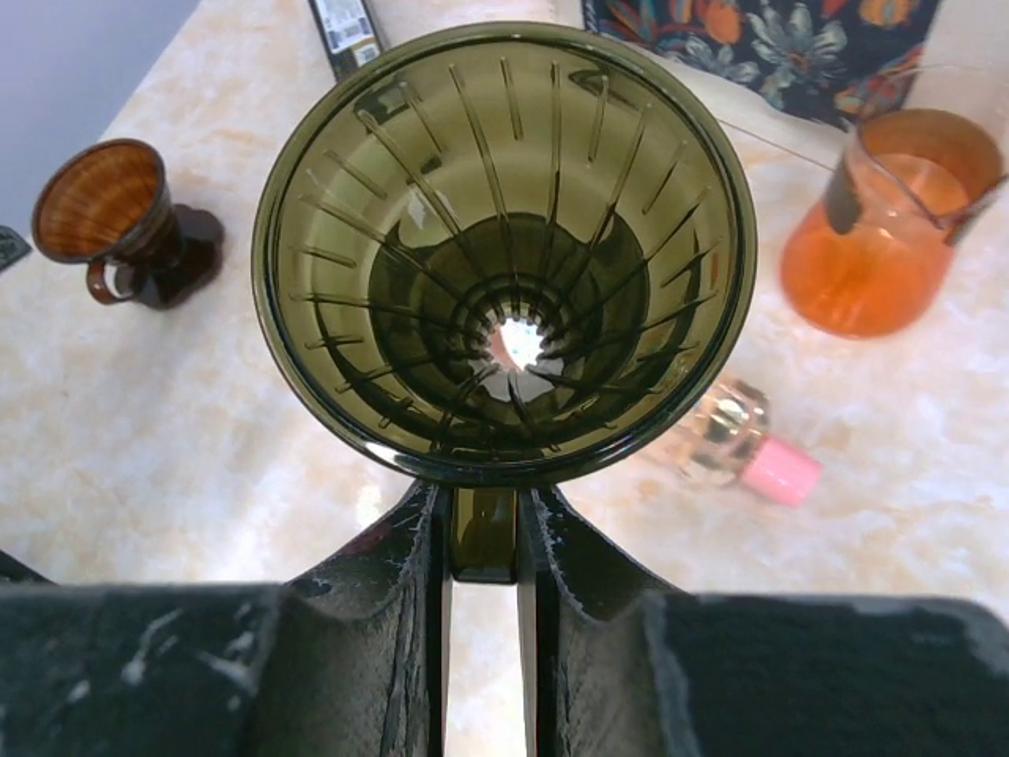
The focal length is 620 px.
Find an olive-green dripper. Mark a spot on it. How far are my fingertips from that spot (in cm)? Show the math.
Where the fingertips would meet: pixel (488, 467), depth ≈ 14.9 cm
Olive-green dripper: pixel (521, 172), depth ≈ 15.4 cm
Forward = object depth − fingertip depth = 15.4 − 14.9 = 0.5 cm
Right of the fingertips ≈ 0.8 cm
Down from the fingertips ≈ -7.3 cm
Straight-line distance = √(forward² + right² + down²) = √(0.5² + 0.8² + (-7.3)²) = 7.4 cm
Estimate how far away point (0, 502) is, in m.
0.454
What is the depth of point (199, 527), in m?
0.414
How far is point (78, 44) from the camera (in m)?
0.597
